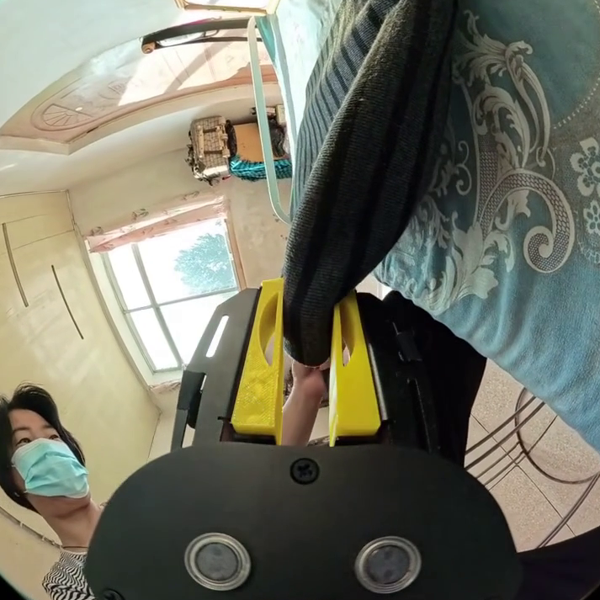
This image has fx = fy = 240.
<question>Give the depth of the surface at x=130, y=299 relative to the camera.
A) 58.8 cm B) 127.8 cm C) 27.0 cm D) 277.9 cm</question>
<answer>D)</answer>
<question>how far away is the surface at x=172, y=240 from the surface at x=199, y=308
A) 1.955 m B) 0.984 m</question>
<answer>B)</answer>
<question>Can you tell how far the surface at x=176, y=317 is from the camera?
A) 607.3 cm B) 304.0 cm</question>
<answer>B)</answer>
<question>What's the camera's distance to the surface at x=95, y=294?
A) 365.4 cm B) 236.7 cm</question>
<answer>B)</answer>
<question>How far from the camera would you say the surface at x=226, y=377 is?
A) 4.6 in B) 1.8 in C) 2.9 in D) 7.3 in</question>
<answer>C)</answer>
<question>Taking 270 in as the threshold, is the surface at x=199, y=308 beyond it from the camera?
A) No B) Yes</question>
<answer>A)</answer>
